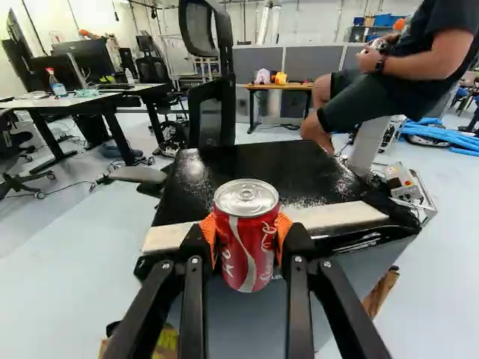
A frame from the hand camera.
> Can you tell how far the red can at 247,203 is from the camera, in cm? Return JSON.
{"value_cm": 14.6}
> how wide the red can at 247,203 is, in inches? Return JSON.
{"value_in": 2.0}
